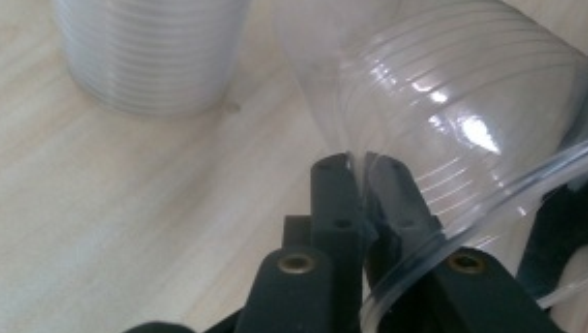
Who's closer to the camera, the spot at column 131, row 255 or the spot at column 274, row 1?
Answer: spot at column 131, row 255
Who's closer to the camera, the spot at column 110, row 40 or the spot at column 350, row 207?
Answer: spot at column 350, row 207
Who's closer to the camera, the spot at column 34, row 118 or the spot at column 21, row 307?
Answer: spot at column 21, row 307
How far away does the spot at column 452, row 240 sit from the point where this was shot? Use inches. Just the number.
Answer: 2.9
